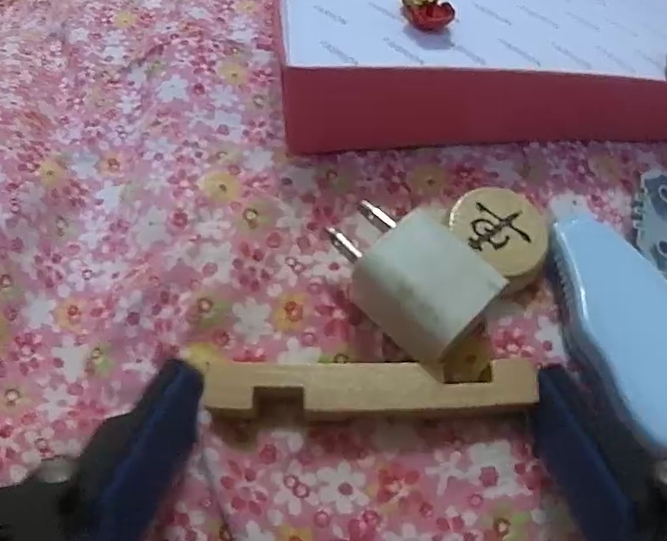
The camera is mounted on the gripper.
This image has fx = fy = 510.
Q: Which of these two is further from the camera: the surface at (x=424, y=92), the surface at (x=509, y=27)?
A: The surface at (x=509, y=27).
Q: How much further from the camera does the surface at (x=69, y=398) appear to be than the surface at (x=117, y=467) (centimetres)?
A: About 3.8 centimetres.
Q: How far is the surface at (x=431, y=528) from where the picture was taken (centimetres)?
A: About 9.9 centimetres.
